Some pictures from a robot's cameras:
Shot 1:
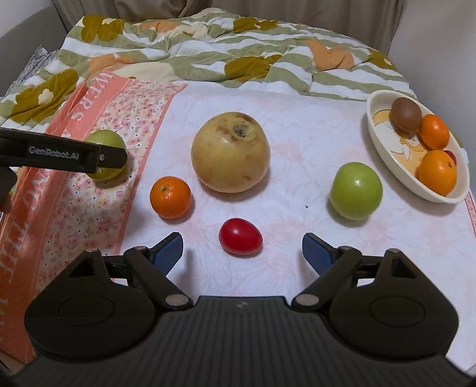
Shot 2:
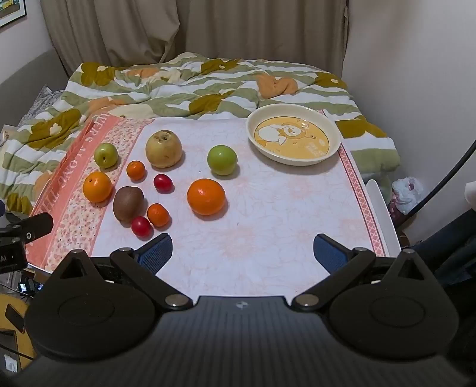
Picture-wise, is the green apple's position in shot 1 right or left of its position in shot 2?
right

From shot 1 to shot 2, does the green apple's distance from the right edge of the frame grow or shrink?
grow

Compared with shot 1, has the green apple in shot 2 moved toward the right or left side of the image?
left

